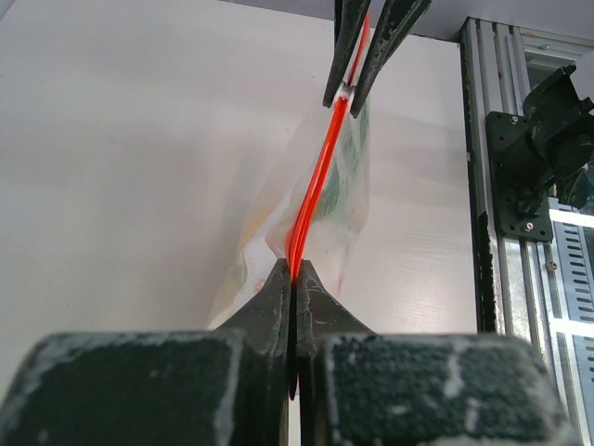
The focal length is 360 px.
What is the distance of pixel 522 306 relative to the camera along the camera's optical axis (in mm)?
419

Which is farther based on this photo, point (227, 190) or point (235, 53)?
point (235, 53)

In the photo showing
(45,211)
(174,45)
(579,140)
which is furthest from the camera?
(174,45)

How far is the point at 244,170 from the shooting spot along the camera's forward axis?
0.459 m

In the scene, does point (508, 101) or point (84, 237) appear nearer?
point (84, 237)

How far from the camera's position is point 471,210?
47.2cm

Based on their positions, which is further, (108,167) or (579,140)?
(108,167)

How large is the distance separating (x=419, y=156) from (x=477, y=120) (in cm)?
11.8

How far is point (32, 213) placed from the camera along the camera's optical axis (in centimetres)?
40.9

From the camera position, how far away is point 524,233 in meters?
0.448

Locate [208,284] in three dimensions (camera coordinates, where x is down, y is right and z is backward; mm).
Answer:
(67, -100, -395)

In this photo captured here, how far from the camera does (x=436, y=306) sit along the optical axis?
41.0 cm

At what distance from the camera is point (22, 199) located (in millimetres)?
415

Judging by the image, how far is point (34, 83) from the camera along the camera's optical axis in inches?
19.07

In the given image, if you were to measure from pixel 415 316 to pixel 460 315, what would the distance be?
0.177 feet

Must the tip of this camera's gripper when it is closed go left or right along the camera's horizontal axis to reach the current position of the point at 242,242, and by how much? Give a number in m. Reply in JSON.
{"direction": "left", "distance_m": 0.063}

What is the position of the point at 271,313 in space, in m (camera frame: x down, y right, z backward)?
(0.022, -0.007, -0.090)

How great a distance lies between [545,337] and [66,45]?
73.5 cm

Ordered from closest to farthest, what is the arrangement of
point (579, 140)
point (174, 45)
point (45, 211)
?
point (579, 140) < point (45, 211) < point (174, 45)

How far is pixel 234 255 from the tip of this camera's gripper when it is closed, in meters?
0.272

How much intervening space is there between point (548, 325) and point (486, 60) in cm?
42.1

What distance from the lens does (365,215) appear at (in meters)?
0.441

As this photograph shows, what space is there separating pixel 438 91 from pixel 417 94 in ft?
0.118

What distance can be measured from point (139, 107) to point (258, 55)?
0.628 ft

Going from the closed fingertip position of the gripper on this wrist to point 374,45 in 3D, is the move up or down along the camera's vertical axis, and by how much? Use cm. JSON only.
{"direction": "up", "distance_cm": 10.0}

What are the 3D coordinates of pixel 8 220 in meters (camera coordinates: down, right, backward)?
(-0.003, -0.328, -0.403)

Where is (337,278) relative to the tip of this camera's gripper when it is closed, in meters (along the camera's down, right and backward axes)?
(0.042, 0.044, -0.256)
